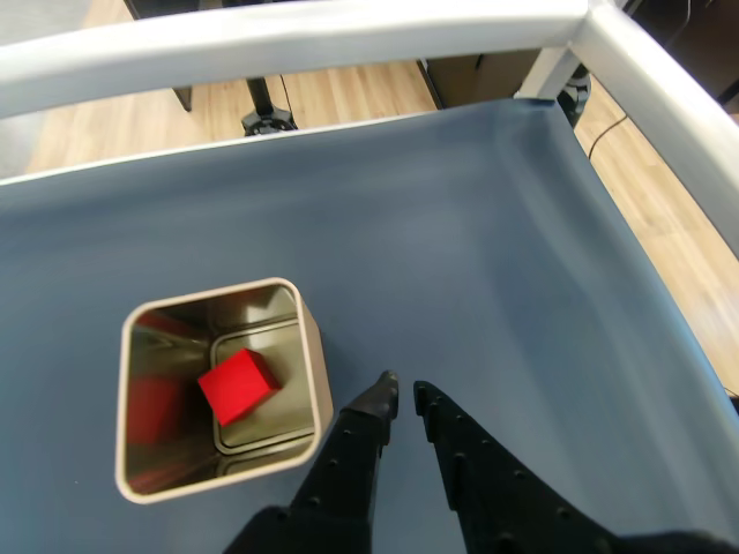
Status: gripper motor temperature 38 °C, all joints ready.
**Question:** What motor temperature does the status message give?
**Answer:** 38 °C

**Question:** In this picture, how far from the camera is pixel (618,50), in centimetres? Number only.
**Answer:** 20.0

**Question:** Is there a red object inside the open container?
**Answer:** Yes, there is.

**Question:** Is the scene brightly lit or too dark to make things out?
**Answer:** Brightly lit

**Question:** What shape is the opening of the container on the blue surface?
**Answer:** It is roughly square with rounded corners.

